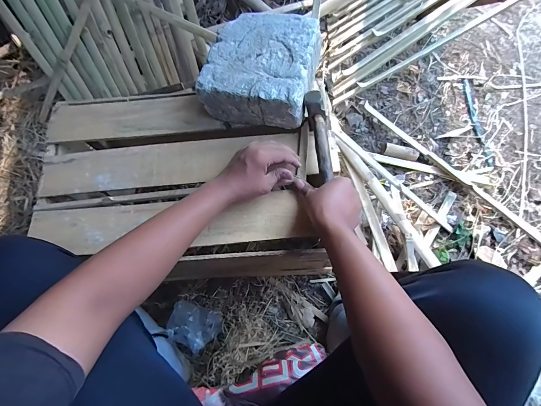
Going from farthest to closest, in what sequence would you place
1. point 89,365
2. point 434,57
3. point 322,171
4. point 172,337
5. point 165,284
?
point 434,57 > point 165,284 > point 172,337 > point 322,171 > point 89,365

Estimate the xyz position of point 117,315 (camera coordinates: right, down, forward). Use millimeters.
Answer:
(-183, 134, 356)

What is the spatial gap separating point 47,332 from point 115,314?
6.8cm

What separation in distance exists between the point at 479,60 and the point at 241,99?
37.19 inches

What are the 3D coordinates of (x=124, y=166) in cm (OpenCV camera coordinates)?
(-29.1, -7.3, 59.3)

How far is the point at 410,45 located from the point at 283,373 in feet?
2.720

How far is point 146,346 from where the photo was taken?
1.580 ft

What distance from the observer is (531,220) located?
2.768 feet

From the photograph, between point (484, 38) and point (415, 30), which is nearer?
point (415, 30)

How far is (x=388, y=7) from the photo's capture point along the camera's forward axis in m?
0.904

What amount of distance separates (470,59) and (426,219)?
1.959 ft

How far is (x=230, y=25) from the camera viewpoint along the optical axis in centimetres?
56.8

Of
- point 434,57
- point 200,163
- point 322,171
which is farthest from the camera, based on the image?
point 434,57

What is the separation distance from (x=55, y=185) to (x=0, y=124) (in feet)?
2.091

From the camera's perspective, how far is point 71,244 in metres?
0.540

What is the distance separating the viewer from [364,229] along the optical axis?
864 mm

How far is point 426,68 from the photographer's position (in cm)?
99.5

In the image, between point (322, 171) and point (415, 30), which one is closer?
point (322, 171)

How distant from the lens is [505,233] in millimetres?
842

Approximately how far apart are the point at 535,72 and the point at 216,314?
1271mm

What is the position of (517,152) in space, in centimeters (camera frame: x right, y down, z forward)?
(75.9, -15.6, 91.7)

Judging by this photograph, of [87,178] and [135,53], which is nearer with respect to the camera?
[87,178]

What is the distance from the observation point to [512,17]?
1.068 meters
